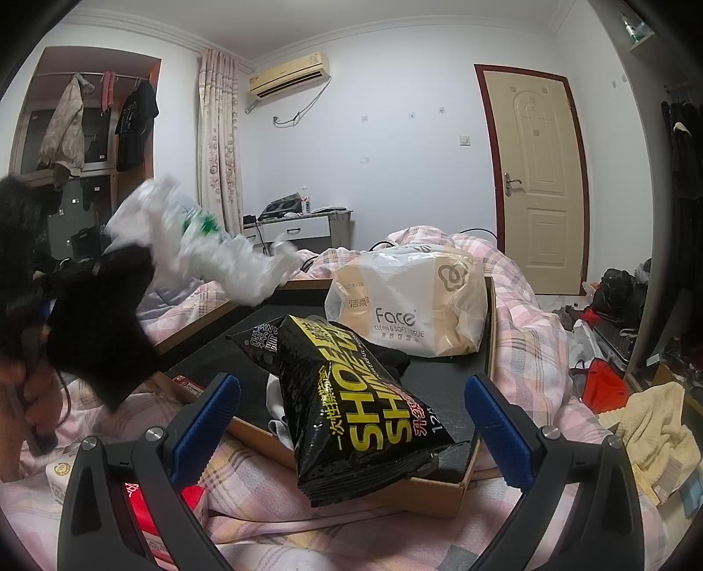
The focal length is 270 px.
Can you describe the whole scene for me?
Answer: This is a lived-in bedroom seen from above a bed with pink plaid bedding, with two blue-padded gripper jaws in the foreground. A shallow cardboard tray on the bed holds packaged items, and a hand at the left holds a dark device. Behind are a desk, a floral curtain, a wall-mounted unit and a closed door, with clutter piled on the right.
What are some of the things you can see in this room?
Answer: Door, air conditioner, curtain, bed, tissue pack, black packet, clothes
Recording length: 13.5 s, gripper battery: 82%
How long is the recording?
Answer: The recording is 13.5 s long.
How far from the camera would you say the point at (385, 101) is?
Answer: 2.01 meters, roughly.
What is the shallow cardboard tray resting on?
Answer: The bed with plaid bedding
